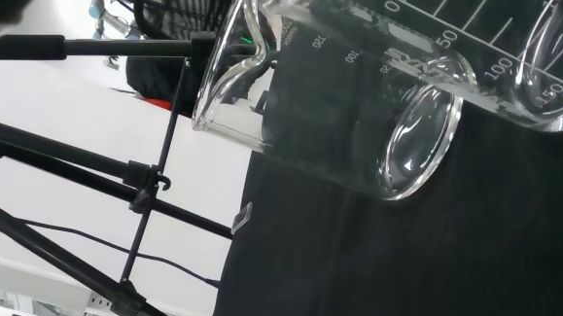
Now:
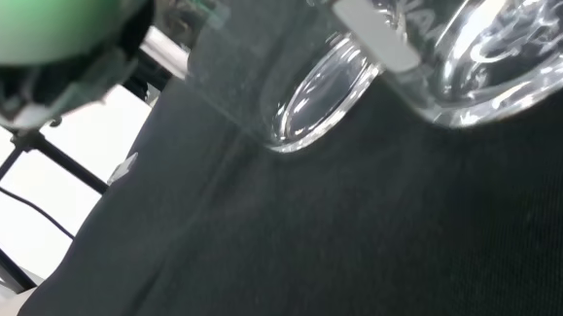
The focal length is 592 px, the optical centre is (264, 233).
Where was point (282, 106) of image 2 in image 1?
[381, 162]
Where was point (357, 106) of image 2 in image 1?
[449, 156]
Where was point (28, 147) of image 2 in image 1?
[148, 213]
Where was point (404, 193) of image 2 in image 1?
[512, 234]
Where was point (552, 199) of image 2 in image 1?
out of view
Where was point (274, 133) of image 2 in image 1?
[384, 187]
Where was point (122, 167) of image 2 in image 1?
[241, 217]
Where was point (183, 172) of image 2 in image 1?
[304, 220]
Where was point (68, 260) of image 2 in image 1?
[222, 309]
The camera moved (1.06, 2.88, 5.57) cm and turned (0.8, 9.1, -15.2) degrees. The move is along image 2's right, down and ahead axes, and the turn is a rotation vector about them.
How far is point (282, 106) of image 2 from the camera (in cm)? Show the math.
In image 1: (381, 162)
Lens distortion: small
Corrected for the turn = (381, 162) rotated by (-0.8, -9.1, 15.2) degrees = (300, 192)
Disparity in y = 192 - 106 = 86 px
Pixels from centre = 192 - 233 = -41 px
Depth = (focal length · move down - pixels from centre · move ahead) / disparity = (592 · 2.88 - (-41) · 5.57) / 86 = (1704.96 - (-228.37)) / 86 = 1933.33 / 86 = 22.5 cm
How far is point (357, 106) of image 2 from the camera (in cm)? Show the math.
In image 1: (449, 156)
Lens distortion: small
Corrected for the turn = (449, 156) rotated by (-0.8, -9.1, 15.2) degrees = (363, 204)
Disparity in y = 204 - 106 = 98 px
Pixels from centre = 204 - 233 = -29 px
Depth = (focal length · move down - pixels from centre · move ahead) / disparity = (592 · 2.88 - (-29) · 5.57) / 98 = (1704.96 - (-161.53)) / 98 = 1866.49 / 98 = 19.0 cm
